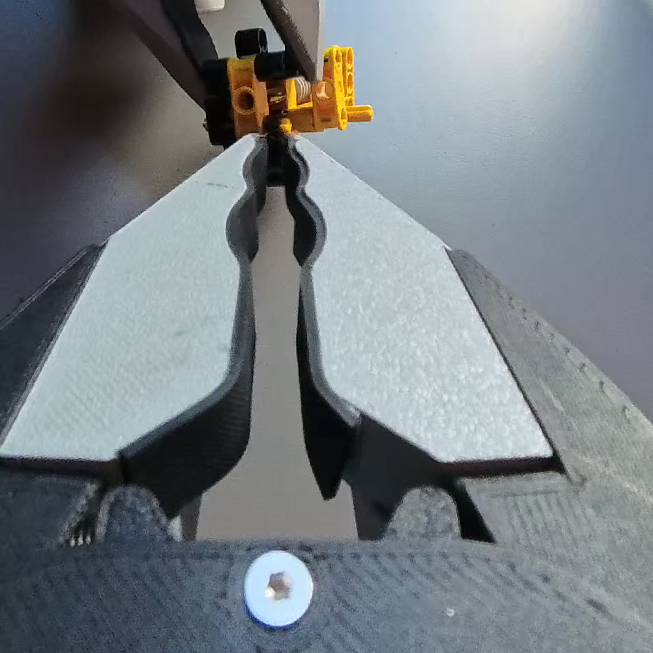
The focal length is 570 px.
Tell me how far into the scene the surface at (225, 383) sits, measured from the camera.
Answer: Roughly 7.5 cm
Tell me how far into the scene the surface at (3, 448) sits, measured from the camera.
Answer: Roughly 6.7 cm
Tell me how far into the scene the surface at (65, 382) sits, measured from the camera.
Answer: Roughly 7.4 cm
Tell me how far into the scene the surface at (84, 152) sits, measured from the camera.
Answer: Roughly 18.3 cm
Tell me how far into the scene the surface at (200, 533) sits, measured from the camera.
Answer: Roughly 16.5 cm
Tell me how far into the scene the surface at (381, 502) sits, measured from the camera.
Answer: Roughly 8.0 cm
